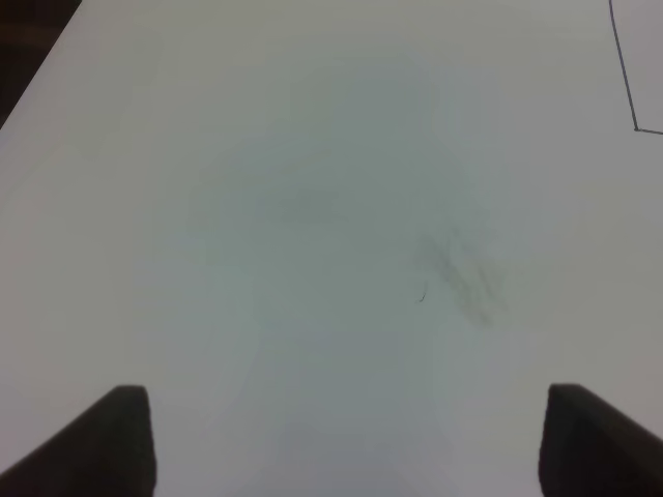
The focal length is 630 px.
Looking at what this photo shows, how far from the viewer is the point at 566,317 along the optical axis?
396 mm

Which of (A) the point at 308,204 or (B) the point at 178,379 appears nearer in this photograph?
(B) the point at 178,379

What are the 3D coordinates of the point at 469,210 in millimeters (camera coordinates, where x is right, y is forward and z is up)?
(98, 442, 24)

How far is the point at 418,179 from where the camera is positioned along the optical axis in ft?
1.499

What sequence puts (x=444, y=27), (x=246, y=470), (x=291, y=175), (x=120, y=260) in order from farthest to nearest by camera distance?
1. (x=444, y=27)
2. (x=291, y=175)
3. (x=120, y=260)
4. (x=246, y=470)

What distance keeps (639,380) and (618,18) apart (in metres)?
0.349

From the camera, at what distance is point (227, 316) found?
392 millimetres

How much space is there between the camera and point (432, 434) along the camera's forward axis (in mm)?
354

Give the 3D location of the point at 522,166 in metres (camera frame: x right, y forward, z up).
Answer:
(0.141, 0.465, 0.058)

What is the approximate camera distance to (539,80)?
51.9 cm

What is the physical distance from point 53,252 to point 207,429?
16.0 centimetres

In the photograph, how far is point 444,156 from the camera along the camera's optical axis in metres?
0.469

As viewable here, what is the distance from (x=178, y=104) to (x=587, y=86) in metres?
0.327

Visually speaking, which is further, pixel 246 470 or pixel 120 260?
pixel 120 260

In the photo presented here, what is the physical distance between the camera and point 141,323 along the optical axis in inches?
15.24

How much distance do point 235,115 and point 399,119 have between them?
0.127 m

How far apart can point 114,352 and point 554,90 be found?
38.6 centimetres

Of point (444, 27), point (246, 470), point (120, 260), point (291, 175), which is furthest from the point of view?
point (444, 27)

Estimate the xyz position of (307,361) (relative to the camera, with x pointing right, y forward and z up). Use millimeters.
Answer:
(-14, 377, -70)

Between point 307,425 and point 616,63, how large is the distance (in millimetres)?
398

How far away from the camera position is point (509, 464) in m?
0.346

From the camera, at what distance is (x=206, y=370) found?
0.372 metres

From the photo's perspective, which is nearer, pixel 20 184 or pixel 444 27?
pixel 20 184
